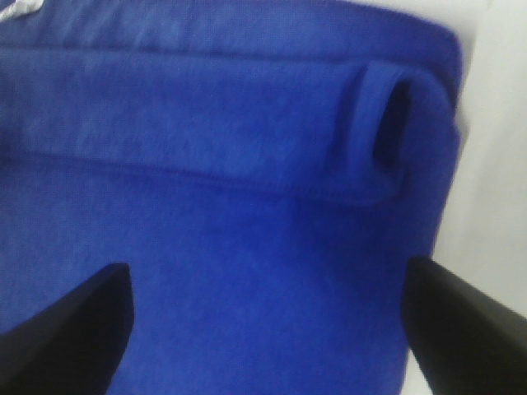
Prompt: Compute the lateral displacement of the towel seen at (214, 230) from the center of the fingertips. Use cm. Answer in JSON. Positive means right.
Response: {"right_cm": -2.3}

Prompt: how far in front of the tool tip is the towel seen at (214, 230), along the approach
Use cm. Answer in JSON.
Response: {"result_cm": 8.0}

